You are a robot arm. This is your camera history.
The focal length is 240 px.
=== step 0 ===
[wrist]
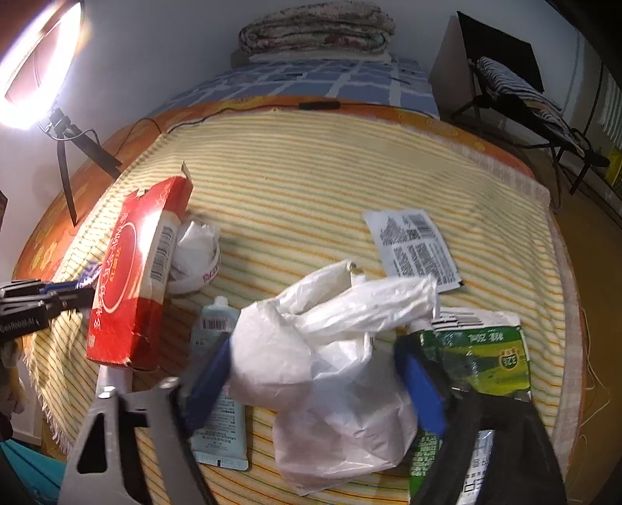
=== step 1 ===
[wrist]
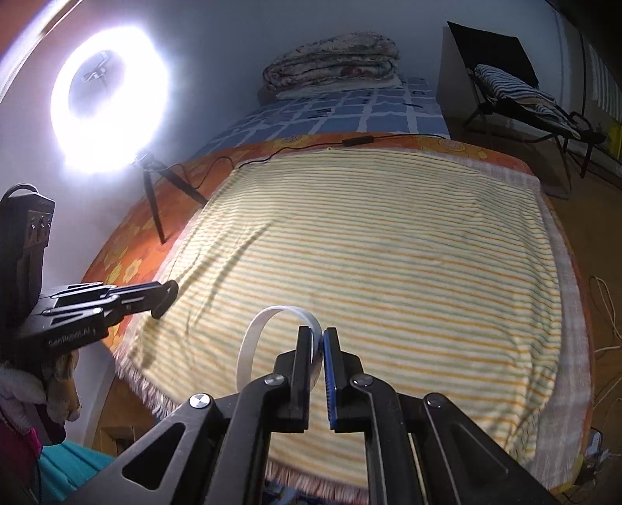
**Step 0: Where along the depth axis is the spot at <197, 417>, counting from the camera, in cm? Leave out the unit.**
6.2

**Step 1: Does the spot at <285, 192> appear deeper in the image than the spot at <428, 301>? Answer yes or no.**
Yes

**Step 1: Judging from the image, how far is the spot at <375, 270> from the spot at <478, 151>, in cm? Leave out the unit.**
43.3

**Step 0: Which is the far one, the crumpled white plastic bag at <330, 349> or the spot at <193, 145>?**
spot at <193, 145>

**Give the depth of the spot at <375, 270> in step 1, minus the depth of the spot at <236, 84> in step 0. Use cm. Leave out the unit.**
-34.2

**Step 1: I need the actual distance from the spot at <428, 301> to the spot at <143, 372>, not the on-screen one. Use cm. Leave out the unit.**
36.2

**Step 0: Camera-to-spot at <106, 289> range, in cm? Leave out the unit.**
11.9

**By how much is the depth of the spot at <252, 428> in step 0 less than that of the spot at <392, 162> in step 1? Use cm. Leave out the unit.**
25.4

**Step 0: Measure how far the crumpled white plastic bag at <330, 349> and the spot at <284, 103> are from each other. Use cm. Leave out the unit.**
43.8

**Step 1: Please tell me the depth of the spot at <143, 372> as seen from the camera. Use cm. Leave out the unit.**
24.3

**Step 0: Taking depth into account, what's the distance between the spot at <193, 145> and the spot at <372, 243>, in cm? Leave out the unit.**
28.2

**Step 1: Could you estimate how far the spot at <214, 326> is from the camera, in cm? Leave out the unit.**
26.1

